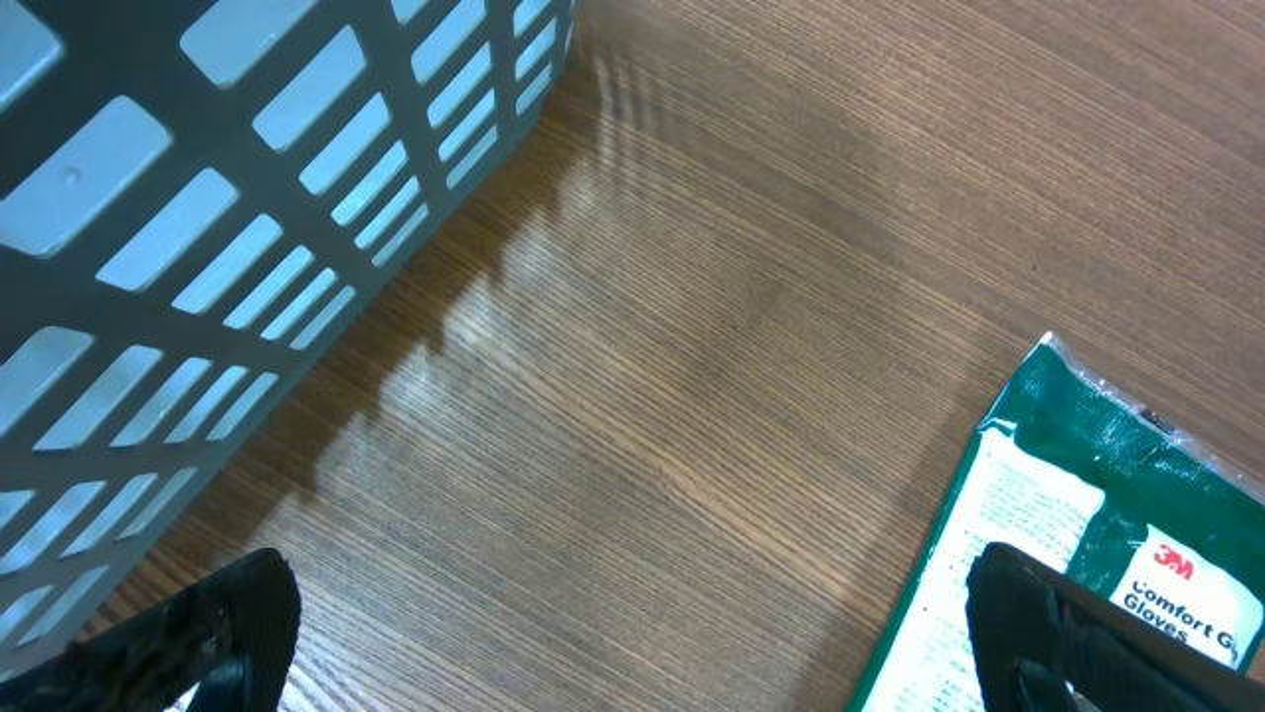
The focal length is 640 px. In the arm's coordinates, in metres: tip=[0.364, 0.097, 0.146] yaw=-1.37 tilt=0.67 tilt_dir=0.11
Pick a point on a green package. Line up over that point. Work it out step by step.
Green package: at (1092, 485)
Going straight down, the gripper lands at: (603, 528)
Gap right in the picture ≈ 0.197 m
Gap up in the picture ≈ 0.018 m
Picture right, in the arm's axes = (cos(yaw), sin(yaw)) = (cos(-1.37), sin(-1.37)) = (0.199, -0.980)
Picture up, in the arm's axes = (-sin(yaw), cos(yaw)) = (0.980, 0.199)
Move = gap right * picture right + gap up * picture up = 0.197 * (0.199, -0.980) + 0.018 * (0.980, 0.199) = (0.057, -0.189) m
New position = tip + move = (0.364, 0.097) + (0.057, -0.189) = (0.421, -0.092) m
Length of the move = sqrt(0.057^2 + (-0.189)^2) = 0.197 m
Lined up to begin with (within 0.02 m)? 0.197 >= 0.02, so no
